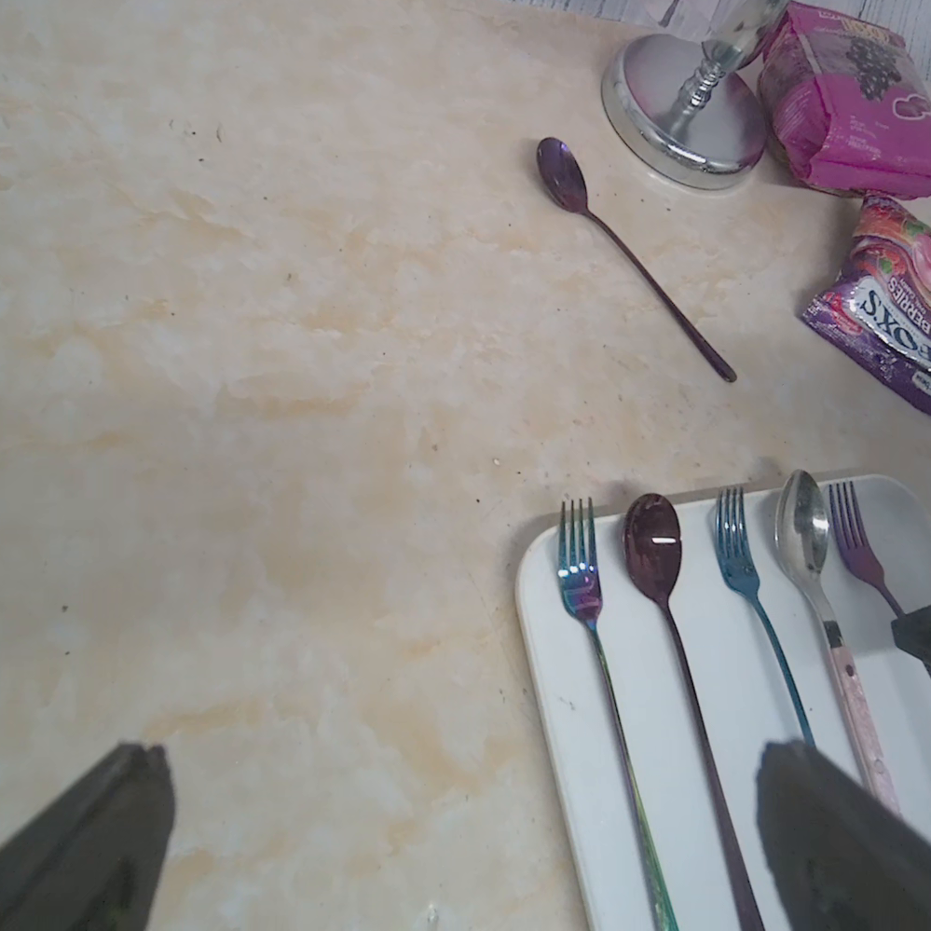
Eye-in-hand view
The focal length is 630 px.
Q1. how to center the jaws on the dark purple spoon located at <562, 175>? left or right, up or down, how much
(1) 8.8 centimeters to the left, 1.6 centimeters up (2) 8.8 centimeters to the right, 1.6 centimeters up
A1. (2)

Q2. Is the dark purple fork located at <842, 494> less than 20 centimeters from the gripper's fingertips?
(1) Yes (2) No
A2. (2)

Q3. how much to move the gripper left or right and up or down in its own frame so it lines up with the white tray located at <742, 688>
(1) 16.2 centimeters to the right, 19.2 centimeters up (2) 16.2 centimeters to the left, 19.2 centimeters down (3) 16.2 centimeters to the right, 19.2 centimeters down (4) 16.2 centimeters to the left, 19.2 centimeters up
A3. (3)

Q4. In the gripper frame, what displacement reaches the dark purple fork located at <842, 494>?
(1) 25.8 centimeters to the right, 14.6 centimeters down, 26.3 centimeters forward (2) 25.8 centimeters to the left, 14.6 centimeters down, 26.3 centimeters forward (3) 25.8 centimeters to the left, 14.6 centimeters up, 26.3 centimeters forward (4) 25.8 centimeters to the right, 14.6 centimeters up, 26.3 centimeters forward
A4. (1)

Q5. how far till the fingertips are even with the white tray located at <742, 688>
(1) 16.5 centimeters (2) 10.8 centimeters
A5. (1)

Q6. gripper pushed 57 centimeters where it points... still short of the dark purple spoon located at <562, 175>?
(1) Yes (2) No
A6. (2)

